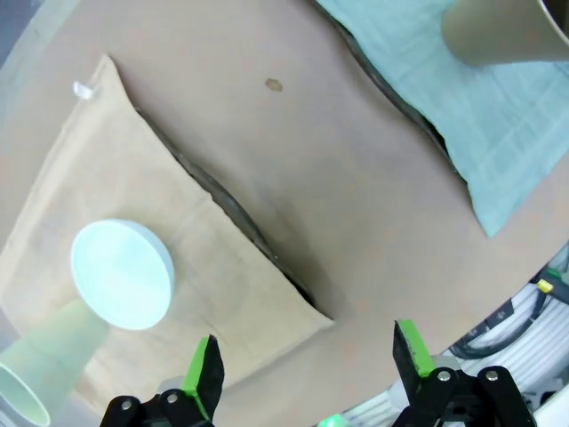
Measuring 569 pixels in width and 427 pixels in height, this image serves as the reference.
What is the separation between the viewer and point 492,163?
0.272 meters

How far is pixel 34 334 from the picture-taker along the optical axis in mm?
256

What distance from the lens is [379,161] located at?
287 millimetres

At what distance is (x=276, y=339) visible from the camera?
1.131 ft

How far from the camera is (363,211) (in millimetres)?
303

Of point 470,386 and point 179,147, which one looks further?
point 179,147

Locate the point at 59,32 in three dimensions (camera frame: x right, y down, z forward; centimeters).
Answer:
(-25.5, -21.9, 23.8)

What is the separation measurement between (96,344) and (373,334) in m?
0.335

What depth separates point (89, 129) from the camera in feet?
0.907

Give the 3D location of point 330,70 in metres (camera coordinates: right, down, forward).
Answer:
(0.035, -0.142, 0.259)

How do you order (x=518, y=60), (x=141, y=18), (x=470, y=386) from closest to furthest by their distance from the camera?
(x=470, y=386), (x=518, y=60), (x=141, y=18)

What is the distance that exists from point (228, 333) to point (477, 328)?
463 millimetres

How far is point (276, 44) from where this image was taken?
0.252 m

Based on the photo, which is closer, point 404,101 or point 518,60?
point 518,60

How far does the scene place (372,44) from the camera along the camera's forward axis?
241mm

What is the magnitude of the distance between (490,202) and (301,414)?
0.369m

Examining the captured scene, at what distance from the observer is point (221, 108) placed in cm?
27.3

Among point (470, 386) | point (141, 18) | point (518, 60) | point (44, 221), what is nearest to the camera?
point (470, 386)

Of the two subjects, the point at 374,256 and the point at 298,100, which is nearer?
the point at 298,100

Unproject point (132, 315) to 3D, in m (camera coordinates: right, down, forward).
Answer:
(-0.164, 0.088, 0.299)

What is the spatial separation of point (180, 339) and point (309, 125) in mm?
281

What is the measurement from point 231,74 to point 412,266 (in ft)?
0.860

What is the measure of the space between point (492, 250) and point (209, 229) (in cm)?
30.9
